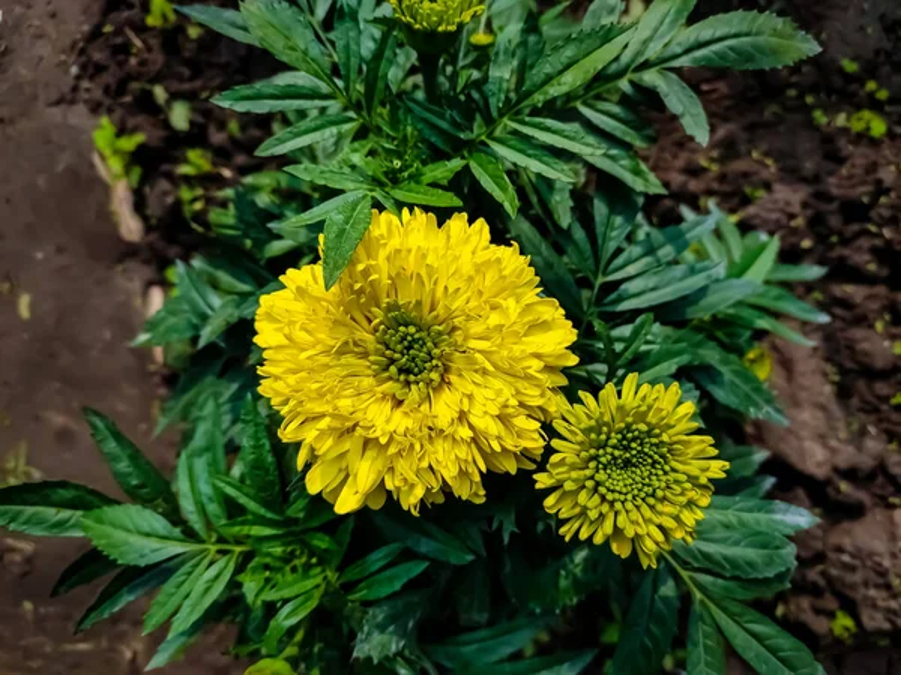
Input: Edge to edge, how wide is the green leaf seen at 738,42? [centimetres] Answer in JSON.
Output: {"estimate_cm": 1.5}
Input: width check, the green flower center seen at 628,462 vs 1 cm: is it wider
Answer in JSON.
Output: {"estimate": true}
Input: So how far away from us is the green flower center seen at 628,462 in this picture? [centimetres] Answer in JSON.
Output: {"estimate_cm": 27.8}
